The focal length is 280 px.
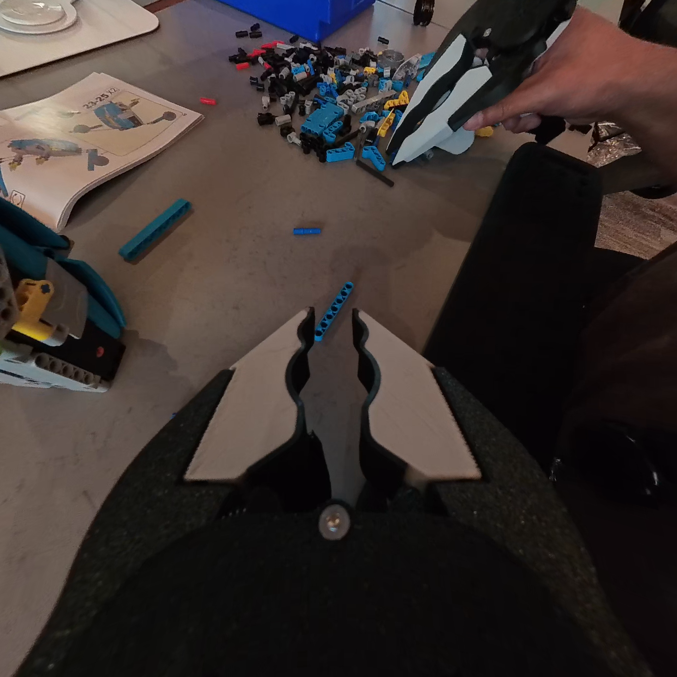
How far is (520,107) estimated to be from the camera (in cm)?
24.4

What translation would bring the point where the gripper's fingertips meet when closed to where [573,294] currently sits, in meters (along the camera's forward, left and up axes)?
(0.083, -0.195, 0.022)

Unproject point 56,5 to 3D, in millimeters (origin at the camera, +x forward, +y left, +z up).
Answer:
(334, 331, 392)

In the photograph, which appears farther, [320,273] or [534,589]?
[320,273]

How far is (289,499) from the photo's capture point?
6.65 inches

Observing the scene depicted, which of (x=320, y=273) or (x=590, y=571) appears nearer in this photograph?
(x=590, y=571)

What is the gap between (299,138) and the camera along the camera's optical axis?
12.03 inches

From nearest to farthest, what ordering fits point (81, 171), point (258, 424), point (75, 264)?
point (258, 424)
point (75, 264)
point (81, 171)

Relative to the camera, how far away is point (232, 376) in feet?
0.30

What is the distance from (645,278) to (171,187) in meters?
0.38

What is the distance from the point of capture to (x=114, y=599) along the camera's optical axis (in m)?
0.04

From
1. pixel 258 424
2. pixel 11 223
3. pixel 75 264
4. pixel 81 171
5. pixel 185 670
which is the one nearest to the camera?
pixel 185 670

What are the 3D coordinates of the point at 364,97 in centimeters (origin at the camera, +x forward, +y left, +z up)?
(33.8, -3.1, 28.7)

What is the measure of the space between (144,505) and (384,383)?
2.57 inches

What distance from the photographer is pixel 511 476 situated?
0.06 metres

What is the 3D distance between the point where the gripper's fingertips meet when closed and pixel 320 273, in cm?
9.6

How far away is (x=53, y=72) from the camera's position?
30.2 cm

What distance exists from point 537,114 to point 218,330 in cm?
35.2

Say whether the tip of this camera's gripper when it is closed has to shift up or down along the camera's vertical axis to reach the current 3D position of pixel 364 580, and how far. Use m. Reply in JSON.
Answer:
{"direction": "down", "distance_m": 0.052}

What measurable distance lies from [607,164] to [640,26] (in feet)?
1.77

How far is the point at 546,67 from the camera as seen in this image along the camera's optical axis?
9.20 inches

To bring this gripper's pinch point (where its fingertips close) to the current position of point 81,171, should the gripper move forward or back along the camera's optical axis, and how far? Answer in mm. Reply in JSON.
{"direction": "forward", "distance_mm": 83}

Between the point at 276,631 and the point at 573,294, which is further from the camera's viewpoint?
the point at 573,294

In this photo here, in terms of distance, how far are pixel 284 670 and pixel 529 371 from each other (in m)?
0.22

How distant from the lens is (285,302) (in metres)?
0.22

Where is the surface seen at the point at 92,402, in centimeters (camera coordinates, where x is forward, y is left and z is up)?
(17.8, 15.4, -4.0)

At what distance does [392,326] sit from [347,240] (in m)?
0.09
